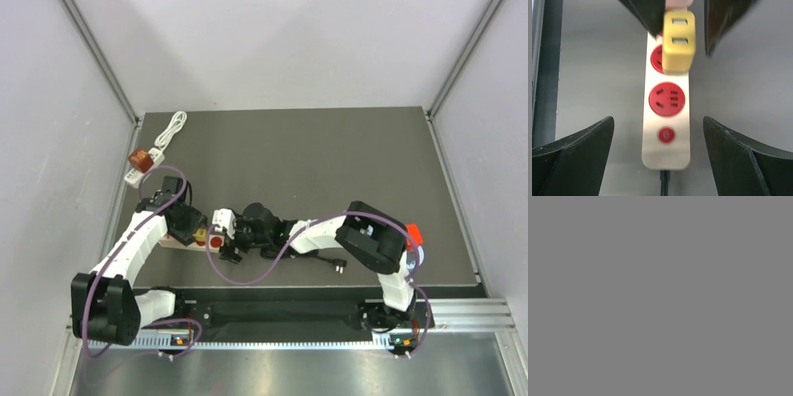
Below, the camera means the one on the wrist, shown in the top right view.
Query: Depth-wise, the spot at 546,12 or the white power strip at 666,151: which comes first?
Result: The white power strip at 666,151.
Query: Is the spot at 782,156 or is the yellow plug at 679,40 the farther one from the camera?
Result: The yellow plug at 679,40.
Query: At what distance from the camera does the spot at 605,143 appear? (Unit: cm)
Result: 12.4 cm.
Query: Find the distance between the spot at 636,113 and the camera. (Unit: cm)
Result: 18.7 cm.
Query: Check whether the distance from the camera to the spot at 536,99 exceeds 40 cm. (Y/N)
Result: N.
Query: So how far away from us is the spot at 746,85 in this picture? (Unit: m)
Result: 0.198 m.
